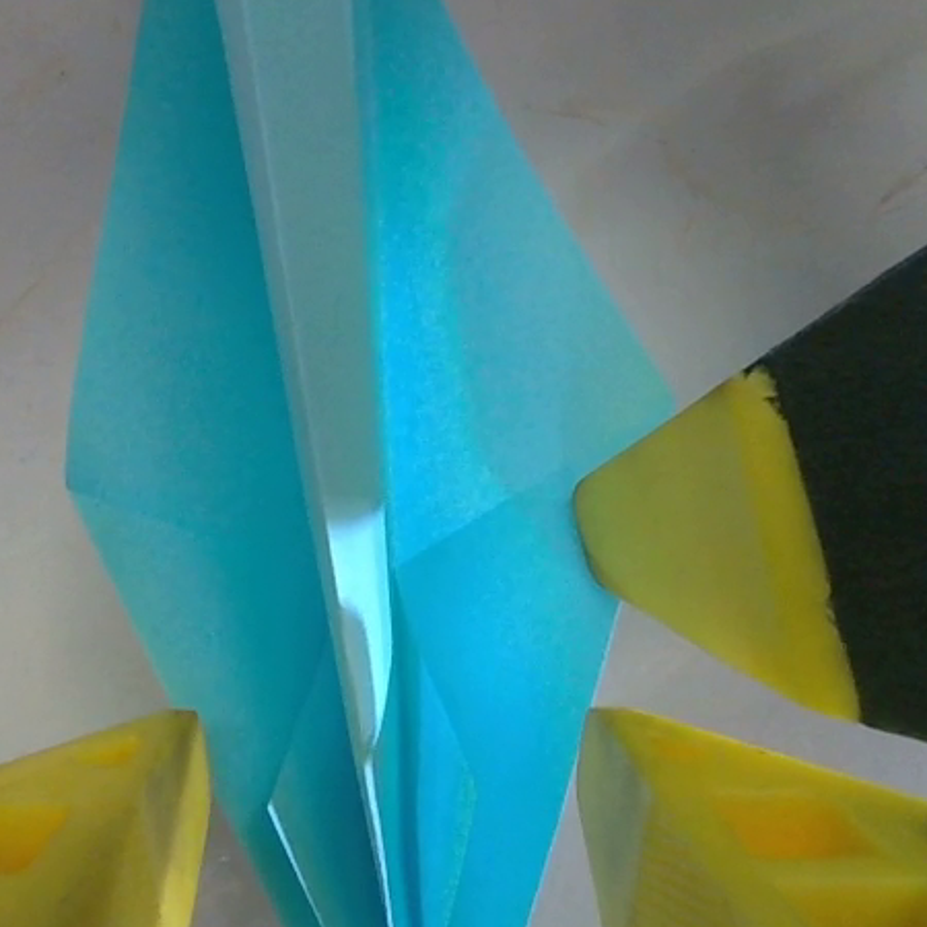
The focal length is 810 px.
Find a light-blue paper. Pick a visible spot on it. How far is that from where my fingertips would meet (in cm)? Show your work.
Where the fingertips would meet: pixel (393, 751), depth ~ 9.4 cm
Light-blue paper: pixel (359, 373), depth ~ 13.0 cm
Forward = object depth - fingertip depth = 13.0 - 9.4 = 3.6 cm
Right of the fingertips ~ -0.5 cm
Down from the fingertips ~ -4.7 cm
Distance = sqrt(forward**2 + right**2 + down**2) = sqrt(3.6**2 + (-0.5)**2 + (-4.7)**2) = 5.9 cm
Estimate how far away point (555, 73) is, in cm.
13.9
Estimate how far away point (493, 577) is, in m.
0.13
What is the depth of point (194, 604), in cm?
12.5
